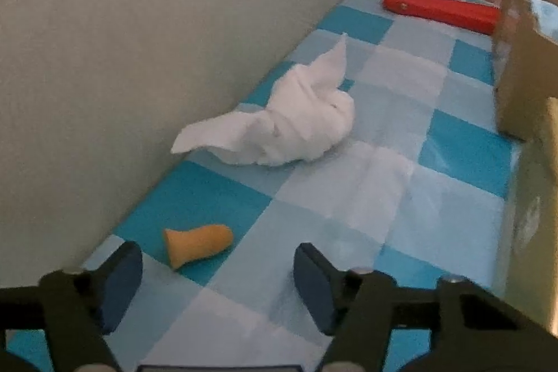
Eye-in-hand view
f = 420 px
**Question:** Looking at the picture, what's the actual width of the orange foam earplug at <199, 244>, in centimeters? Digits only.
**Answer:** 1.4

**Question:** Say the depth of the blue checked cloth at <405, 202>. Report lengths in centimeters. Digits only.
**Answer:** 18.7

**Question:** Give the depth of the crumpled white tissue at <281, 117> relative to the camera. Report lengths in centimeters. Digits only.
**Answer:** 19.7

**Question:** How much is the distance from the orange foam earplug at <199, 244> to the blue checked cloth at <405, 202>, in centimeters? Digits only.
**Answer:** 10.0

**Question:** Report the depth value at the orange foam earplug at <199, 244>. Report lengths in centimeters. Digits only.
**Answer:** 16.8

